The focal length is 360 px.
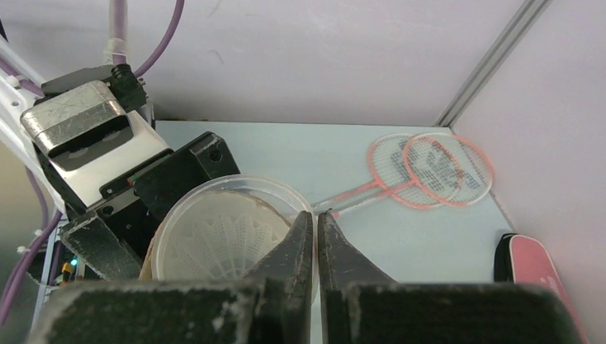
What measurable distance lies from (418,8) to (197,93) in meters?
0.459

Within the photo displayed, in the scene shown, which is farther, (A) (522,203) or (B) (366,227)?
(A) (522,203)

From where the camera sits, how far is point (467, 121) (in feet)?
2.936

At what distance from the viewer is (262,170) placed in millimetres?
674

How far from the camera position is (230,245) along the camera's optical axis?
0.152 m

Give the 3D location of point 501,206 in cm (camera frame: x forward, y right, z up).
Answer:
(79.5, 45.6, -7.9)

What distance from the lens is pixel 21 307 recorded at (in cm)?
44.4

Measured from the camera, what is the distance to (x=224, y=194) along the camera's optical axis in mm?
153

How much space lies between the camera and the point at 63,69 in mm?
620

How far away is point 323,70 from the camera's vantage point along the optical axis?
0.738m

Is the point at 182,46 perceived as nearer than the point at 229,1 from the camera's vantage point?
No

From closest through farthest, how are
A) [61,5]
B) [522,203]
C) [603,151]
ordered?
[61,5], [603,151], [522,203]

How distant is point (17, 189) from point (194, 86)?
332mm

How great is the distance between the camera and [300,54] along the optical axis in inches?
27.36

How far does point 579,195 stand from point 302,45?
59.5 centimetres

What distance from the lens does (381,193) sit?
0.709m

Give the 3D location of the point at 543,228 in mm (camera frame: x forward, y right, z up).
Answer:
(710, 498, -117)

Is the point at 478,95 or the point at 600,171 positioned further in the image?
the point at 478,95

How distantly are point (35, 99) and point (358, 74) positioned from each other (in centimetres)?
58.3

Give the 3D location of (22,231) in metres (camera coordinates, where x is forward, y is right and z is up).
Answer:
(0.500, -0.388, -0.082)

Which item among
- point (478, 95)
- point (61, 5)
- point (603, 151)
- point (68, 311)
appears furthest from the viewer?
point (478, 95)

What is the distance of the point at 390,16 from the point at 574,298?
25.39 inches

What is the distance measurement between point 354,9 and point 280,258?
642 millimetres
